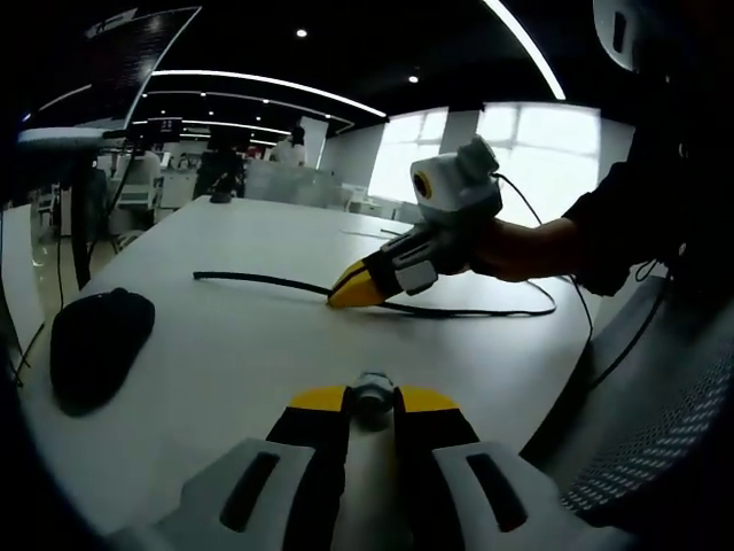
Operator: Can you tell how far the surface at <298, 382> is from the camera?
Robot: 0.134 meters
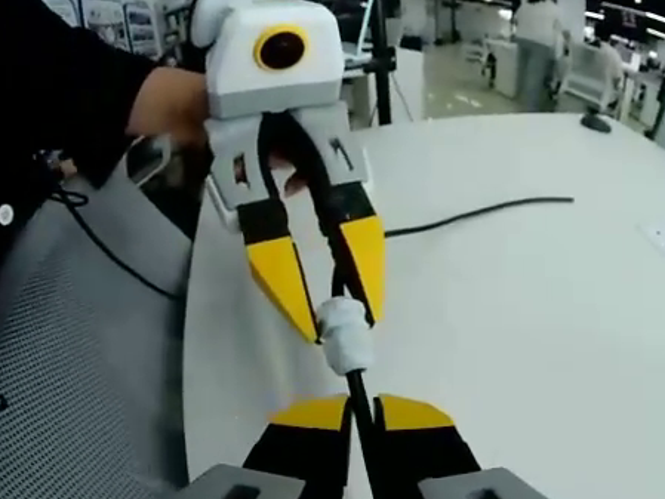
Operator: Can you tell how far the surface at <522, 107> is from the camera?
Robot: 2.790 meters
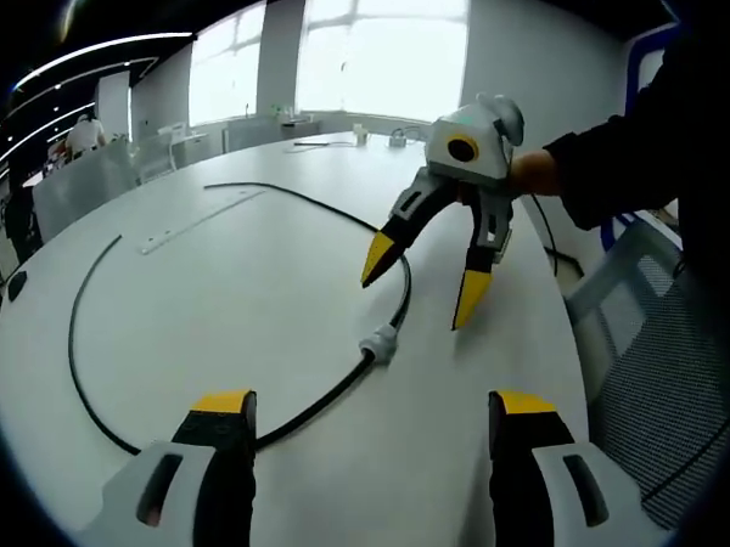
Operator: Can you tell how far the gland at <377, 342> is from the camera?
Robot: 0.192 meters
